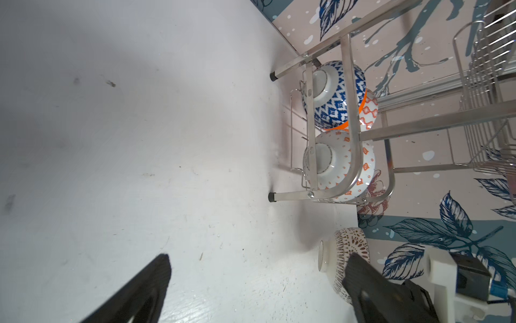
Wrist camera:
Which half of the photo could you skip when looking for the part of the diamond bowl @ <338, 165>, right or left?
left

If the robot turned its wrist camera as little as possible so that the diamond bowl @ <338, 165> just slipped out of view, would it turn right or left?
left

